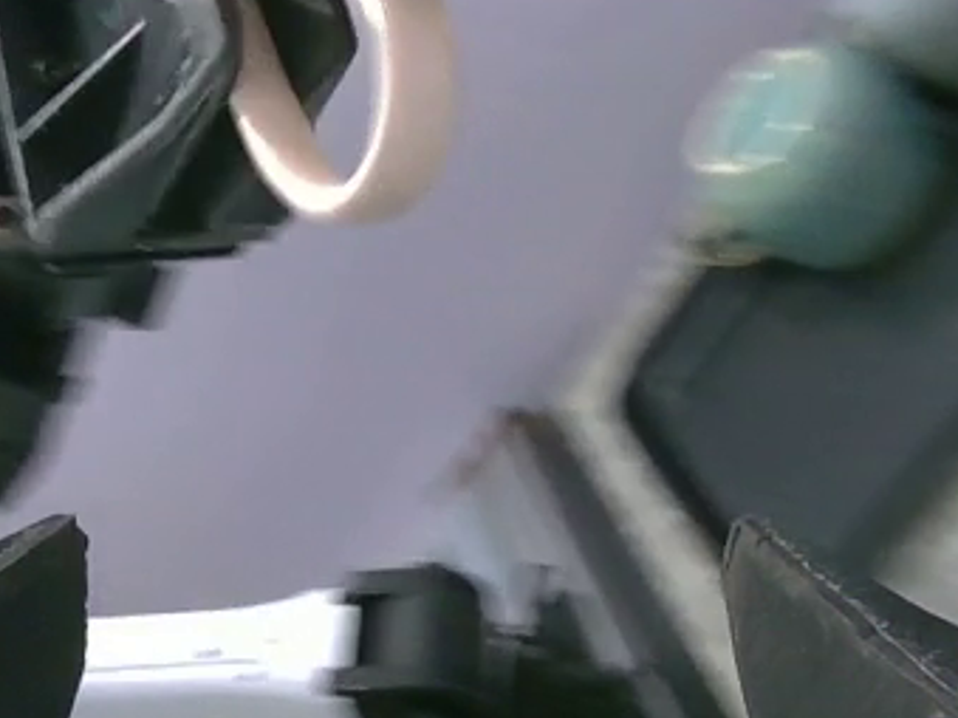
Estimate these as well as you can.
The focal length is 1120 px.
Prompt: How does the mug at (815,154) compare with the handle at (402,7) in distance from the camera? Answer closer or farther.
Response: Farther

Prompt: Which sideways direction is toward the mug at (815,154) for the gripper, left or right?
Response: Right

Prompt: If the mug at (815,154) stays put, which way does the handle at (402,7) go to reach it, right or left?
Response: Right

